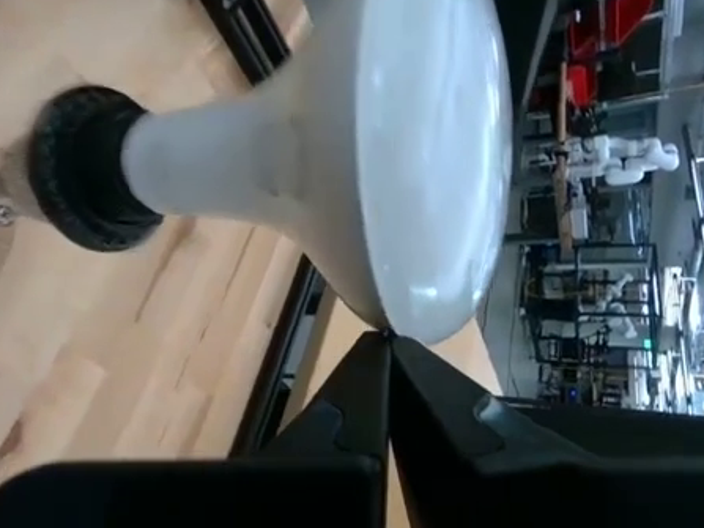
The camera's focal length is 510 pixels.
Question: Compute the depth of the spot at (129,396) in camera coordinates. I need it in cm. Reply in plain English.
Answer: Depth: 39.0 centimetres.

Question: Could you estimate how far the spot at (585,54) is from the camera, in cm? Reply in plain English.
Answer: Somewhere near 349.3 centimetres.

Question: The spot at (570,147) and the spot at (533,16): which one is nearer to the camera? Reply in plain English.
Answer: The spot at (533,16) is closer.

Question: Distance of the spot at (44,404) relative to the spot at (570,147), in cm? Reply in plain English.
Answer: It's about 306.4 centimetres.

